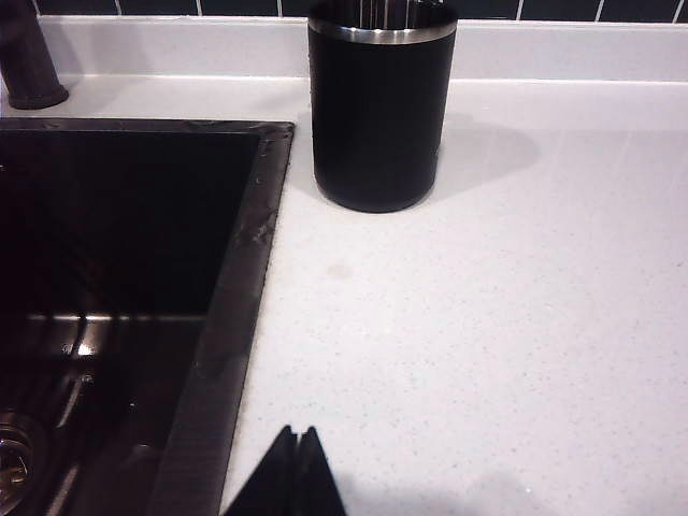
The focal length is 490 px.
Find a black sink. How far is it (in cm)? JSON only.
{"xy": [118, 269], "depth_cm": 47.0}
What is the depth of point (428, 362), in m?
0.22
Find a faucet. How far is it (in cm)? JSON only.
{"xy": [31, 65], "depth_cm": 41.8}
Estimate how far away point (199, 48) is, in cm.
48.4
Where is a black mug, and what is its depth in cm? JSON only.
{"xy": [377, 101], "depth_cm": 26.9}
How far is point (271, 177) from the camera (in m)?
0.34
